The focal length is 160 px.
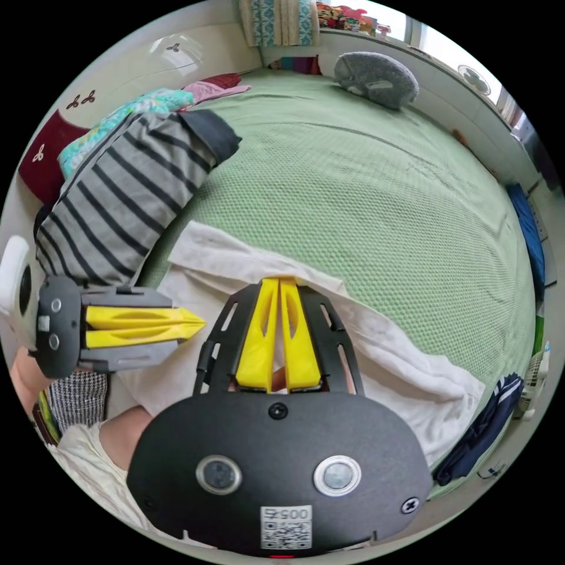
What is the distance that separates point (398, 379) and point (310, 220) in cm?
26.1

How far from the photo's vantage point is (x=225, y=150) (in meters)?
0.197

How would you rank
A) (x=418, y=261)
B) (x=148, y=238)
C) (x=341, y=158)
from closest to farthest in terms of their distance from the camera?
(x=148, y=238) → (x=418, y=261) → (x=341, y=158)

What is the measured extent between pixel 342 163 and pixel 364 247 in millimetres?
192

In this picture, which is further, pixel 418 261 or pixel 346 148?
pixel 346 148

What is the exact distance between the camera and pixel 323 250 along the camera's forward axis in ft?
0.740

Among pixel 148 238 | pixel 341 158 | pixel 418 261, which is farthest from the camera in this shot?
pixel 341 158

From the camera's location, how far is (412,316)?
0.191 meters

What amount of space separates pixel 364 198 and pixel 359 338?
0.228 meters

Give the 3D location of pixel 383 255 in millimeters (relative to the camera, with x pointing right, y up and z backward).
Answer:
(147, 46, -218)

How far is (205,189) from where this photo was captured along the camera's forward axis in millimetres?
264

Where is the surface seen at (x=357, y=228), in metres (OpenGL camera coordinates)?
(0.112, 0.088, -0.231)

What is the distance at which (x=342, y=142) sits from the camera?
11.18 inches

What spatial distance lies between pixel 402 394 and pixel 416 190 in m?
0.376

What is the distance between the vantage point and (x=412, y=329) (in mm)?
186

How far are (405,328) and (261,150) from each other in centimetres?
42.4

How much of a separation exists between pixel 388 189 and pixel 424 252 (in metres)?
0.134

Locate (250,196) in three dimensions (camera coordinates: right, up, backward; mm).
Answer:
(-59, 152, -252)

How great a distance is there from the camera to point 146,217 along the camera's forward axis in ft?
0.561

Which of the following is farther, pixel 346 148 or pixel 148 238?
pixel 346 148

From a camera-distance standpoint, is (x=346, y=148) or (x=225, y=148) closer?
(x=225, y=148)

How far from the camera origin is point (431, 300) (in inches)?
7.56

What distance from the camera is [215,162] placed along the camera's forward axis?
0.670 feet
